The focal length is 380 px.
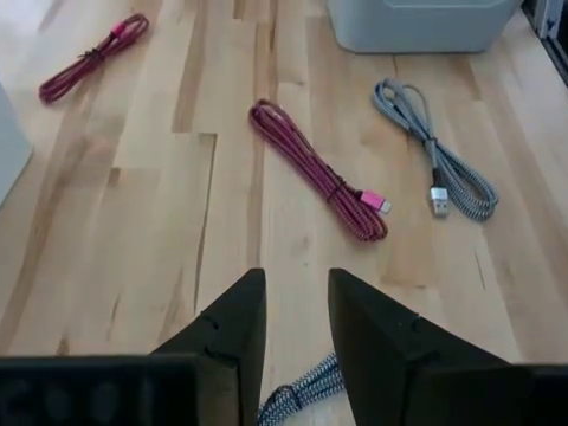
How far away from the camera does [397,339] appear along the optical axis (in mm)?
67

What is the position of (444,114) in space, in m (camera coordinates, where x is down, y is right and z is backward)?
(-0.097, 0.158, -0.386)

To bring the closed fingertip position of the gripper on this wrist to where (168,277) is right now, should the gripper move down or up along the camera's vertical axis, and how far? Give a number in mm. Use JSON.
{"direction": "down", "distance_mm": 26}

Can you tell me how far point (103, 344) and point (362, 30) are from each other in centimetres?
38.0

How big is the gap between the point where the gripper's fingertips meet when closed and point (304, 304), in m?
0.17

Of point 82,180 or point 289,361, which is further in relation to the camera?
point 82,180

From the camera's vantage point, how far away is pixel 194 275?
0.903 feet

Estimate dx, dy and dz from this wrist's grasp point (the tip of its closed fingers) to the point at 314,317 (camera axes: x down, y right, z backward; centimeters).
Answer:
(5.2, 1.6, -15.6)

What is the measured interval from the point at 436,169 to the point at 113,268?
27.1 cm

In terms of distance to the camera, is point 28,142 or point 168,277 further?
point 28,142

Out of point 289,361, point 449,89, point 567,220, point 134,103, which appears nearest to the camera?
point 289,361

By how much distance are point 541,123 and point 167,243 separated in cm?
37.3

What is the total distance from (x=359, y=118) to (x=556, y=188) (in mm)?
182

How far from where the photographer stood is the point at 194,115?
0.36 meters

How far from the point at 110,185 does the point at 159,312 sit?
0.400ft

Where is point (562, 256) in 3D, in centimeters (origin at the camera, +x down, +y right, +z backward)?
(3.4, 21.7, -30.7)

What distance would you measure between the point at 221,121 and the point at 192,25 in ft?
0.53

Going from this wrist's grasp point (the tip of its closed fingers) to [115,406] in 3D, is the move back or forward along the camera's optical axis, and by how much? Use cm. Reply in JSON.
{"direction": "back", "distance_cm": 7.5}

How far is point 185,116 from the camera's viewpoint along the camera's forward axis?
0.36 m

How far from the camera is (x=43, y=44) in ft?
1.33

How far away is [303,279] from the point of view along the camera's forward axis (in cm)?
28.0

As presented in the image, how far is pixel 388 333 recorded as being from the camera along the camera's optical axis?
2.70 inches

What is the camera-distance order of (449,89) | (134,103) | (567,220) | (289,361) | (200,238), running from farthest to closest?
(449,89) > (134,103) > (567,220) > (200,238) > (289,361)

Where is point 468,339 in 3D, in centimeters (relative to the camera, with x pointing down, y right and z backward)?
(8.6, 12.5, -26.6)

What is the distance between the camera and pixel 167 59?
403 millimetres

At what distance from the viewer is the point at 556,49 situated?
0.46 meters

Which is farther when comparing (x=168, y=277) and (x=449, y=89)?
(x=449, y=89)
